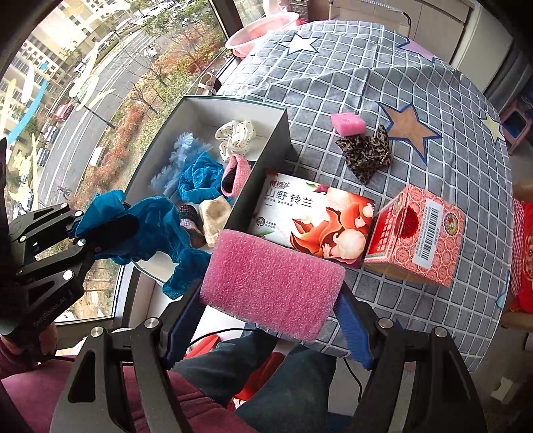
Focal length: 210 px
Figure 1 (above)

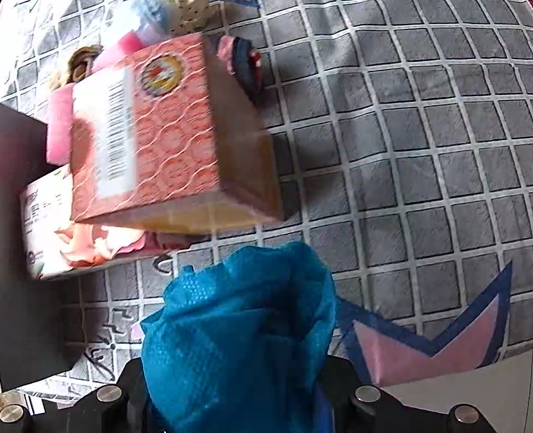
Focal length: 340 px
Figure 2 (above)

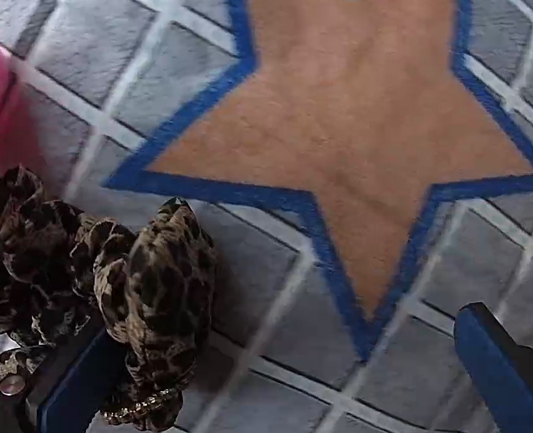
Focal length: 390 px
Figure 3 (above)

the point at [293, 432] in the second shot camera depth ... 3.2 inches.
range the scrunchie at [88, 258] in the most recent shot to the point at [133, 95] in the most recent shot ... 2.0 inches.
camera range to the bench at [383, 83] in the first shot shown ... 12.7 inches.
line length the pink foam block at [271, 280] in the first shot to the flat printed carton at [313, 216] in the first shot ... 6.5 inches.
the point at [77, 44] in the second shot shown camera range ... 13.7 inches.
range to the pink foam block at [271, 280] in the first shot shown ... 3.9 inches.
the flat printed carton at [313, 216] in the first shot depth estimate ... 9.8 inches.
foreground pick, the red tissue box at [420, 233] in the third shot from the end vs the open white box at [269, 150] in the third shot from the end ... The red tissue box.
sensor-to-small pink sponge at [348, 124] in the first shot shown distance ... 10.7 inches.
